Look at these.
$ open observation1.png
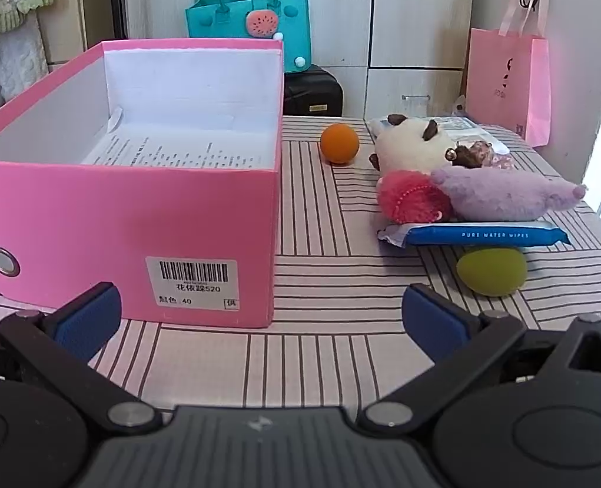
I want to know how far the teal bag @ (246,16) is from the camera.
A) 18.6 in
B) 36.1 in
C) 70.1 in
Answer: B
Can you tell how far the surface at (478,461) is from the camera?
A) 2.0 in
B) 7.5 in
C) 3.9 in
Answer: A
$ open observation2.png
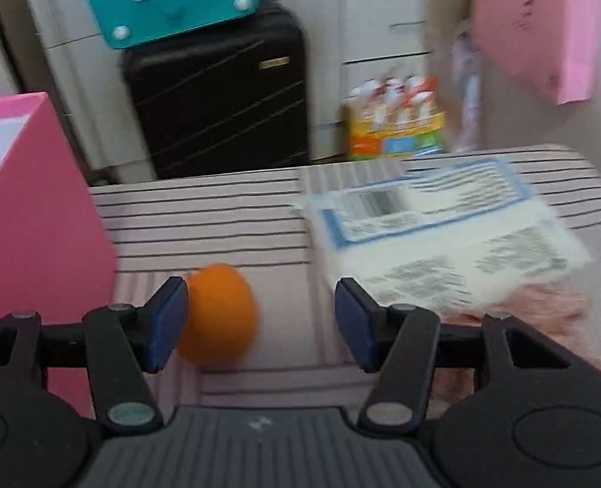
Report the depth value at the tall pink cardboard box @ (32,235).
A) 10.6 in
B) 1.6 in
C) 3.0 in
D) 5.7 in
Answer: D
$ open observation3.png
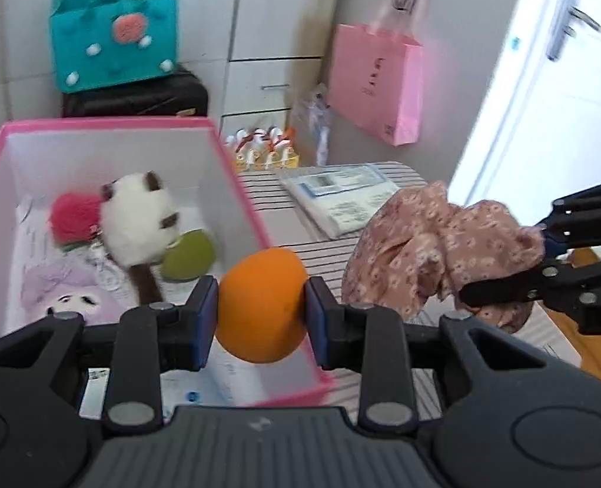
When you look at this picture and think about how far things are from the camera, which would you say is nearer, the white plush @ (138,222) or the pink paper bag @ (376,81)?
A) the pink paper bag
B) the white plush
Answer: B
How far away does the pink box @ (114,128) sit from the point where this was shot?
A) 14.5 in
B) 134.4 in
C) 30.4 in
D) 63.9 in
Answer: A
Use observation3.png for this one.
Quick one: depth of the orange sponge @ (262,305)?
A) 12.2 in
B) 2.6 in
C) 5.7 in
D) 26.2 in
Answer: C
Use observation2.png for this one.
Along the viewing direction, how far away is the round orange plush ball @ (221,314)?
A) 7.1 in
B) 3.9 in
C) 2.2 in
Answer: A
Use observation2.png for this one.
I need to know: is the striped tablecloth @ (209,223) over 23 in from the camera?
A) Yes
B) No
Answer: B
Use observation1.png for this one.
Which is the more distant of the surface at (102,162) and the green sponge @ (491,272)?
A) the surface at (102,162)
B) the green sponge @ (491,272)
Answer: A
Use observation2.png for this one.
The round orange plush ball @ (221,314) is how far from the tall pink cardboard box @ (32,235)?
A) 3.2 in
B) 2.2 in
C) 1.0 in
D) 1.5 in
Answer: A
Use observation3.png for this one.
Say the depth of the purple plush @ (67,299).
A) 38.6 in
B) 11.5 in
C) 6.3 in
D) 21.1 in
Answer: B
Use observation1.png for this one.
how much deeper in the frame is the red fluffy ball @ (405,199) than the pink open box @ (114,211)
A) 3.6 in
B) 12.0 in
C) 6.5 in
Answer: A
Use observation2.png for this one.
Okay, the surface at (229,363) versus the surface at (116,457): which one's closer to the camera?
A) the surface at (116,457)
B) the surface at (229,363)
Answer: A
